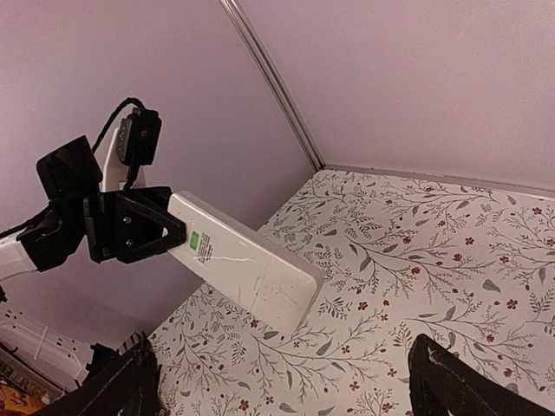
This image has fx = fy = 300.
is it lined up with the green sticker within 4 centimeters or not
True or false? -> false
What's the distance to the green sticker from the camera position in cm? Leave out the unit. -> 22.2
